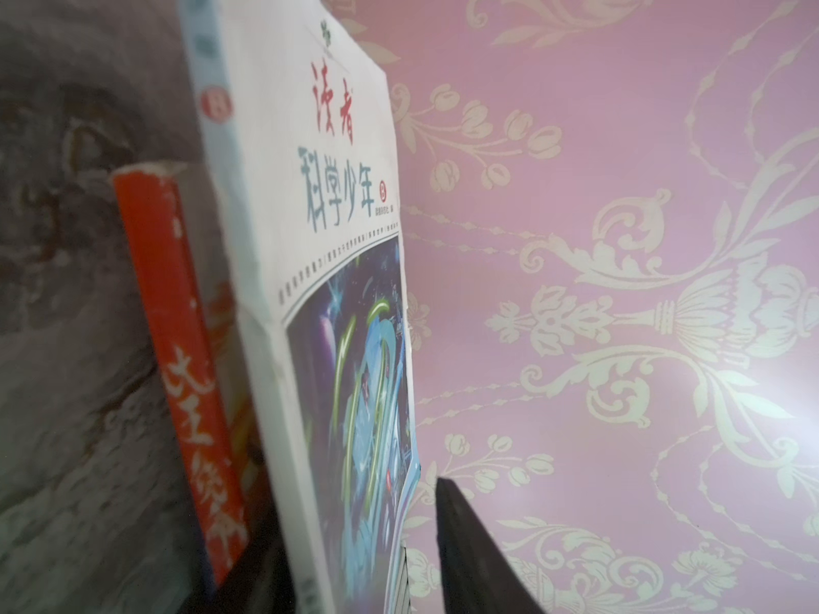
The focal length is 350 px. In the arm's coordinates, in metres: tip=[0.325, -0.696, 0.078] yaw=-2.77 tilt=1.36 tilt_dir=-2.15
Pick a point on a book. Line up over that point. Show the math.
Book: at (292, 92)
Going straight down, the gripper lands at: (343, 493)
Offset right in the image: about -0.035 m
Offset up in the image: about 0.090 m
Image right, in the arm's axes = (cos(yaw), sin(yaw)) = (cos(-2.77), sin(-2.77)) = (-0.932, -0.363)
Image up, in the arm's axes = (-sin(yaw), cos(yaw)) = (0.363, -0.932)
Move = offset right * image right + offset up * image up = -0.035 * (-0.932, -0.363) + 0.090 * (0.363, -0.932) = (0.065, -0.071) m
New position = tip + move = (0.325, -0.696) + (0.065, -0.071) = (0.390, -0.767) m
Length of the move = sqrt(0.065^2 + (-0.071)^2) = 0.096 m
Lined up to begin with (within 0.02 m)? 0.096 >= 0.02, so no
